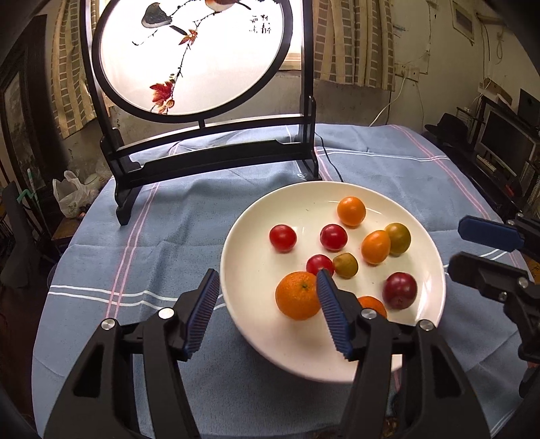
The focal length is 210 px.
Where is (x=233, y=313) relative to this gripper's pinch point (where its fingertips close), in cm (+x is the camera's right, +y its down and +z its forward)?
(-2.9, 4.3, 3.2)

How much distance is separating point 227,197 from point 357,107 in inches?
37.34

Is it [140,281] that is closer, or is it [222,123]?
[140,281]

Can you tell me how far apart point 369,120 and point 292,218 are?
0.99 meters

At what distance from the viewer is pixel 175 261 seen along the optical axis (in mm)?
242

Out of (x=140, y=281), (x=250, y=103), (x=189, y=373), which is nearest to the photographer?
(x=189, y=373)

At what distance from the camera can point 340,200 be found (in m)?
0.29

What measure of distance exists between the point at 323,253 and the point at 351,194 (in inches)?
4.12

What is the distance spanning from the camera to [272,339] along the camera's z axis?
6.24 inches

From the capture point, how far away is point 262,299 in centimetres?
19.7

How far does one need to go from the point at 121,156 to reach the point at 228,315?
0.31 meters

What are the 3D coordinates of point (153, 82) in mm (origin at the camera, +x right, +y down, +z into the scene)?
(-164, -202, 217)

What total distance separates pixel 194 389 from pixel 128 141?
121.8 centimetres

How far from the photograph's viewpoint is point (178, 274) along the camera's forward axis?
23.0 centimetres

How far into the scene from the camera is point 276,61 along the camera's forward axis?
0.24 m

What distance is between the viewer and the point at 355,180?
1.146 feet

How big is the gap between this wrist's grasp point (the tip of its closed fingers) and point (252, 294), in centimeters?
7.6

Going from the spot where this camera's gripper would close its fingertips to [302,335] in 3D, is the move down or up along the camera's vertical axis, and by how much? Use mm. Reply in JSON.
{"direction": "down", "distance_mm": 70}

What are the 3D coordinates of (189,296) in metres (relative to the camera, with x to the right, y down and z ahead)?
(-0.037, 0.036, 0.091)

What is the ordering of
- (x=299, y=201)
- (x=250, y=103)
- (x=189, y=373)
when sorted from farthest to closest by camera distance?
(x=250, y=103), (x=299, y=201), (x=189, y=373)

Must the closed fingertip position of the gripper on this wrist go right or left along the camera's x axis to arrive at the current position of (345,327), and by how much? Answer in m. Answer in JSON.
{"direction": "right", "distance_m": 0.032}

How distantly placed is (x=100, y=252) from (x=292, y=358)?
311 mm

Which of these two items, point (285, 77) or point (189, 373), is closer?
point (189, 373)

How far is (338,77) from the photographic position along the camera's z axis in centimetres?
65.0

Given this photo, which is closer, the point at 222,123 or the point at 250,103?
the point at 222,123

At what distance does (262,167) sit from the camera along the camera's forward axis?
1.279 ft

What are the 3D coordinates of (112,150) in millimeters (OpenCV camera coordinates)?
(-265, -122, 268)
